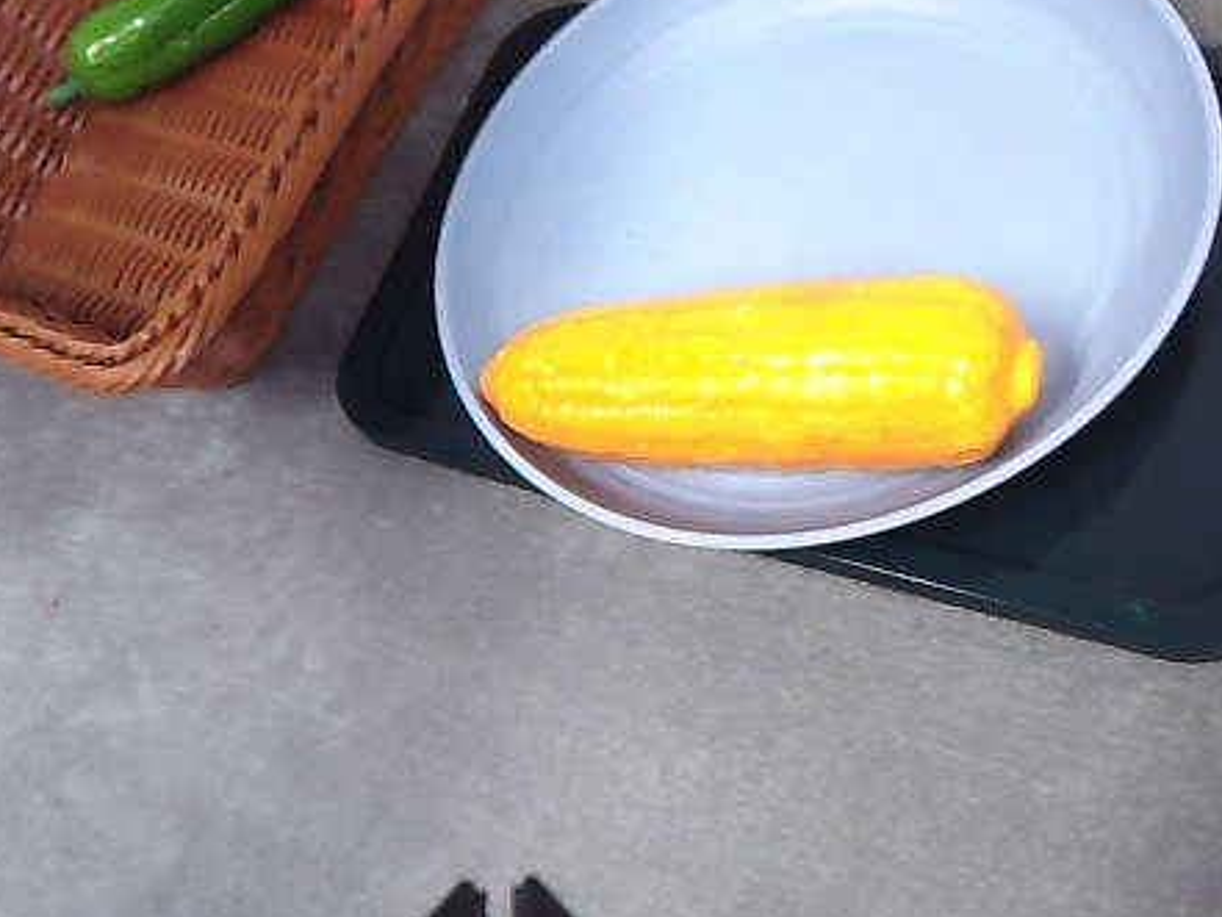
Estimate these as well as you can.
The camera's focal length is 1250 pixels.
What should the robot do to move the corn @ (832, 372) to where the green pepper @ (198, 9) is? Give the distances along the camera's left/right, up/down and forward/back. (in millimeters) -> 186 mm left, then 166 mm up, then 171 mm forward
For reaching the plate @ (763, 120), does the black tray @ (1170, 536) go up or down in the picture? -> up
State whether the green pepper @ (198, 9) lies to the right or left of the black tray @ (1170, 536) as seen in the image. -> left
hey, quick one: if someone slid the green pepper @ (198, 9) over to the black tray @ (1170, 536), would it be getting closer to the camera or farther from it? -> closer
To end up at the green pepper @ (198, 9), should the plate @ (763, 120) be nudged left or right? -> left
